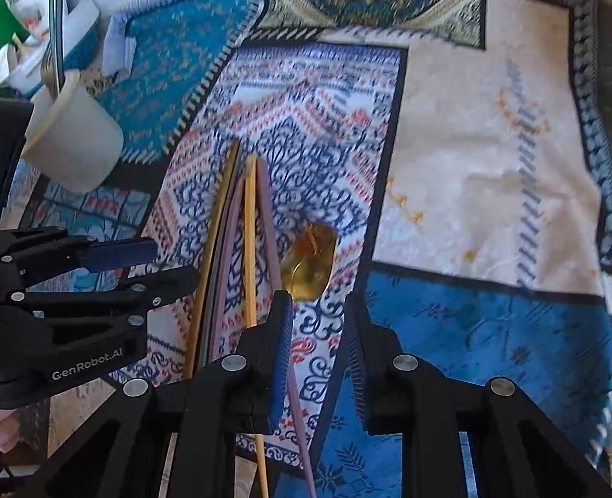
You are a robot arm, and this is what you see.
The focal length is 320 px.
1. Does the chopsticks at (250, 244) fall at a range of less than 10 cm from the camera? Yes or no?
no
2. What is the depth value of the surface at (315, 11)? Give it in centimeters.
27.3 cm
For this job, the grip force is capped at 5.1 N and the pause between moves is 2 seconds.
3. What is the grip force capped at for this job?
5.1 N
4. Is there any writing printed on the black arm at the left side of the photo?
Yes, there is.
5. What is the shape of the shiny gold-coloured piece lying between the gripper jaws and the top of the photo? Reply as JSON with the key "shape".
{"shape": "oval"}
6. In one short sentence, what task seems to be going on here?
A gripper seems to be handling or sorting utensils on a table.
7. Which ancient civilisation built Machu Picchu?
The Inca
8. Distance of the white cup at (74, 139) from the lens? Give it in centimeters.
20.6 cm
